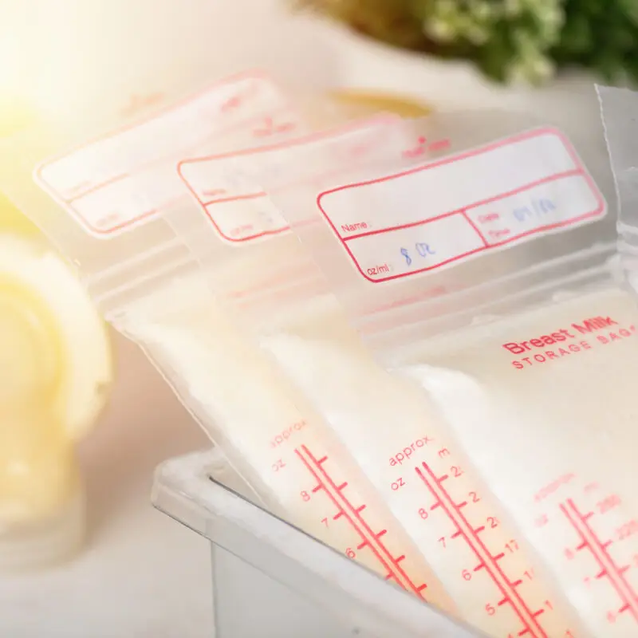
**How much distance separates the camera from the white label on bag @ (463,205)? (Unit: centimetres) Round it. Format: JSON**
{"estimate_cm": 37}

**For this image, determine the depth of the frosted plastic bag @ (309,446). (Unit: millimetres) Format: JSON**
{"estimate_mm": 340}

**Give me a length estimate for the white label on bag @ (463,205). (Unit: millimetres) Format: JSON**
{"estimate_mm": 79}

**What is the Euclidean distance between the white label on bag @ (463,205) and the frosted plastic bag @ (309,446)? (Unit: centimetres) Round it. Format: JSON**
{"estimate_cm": 9}

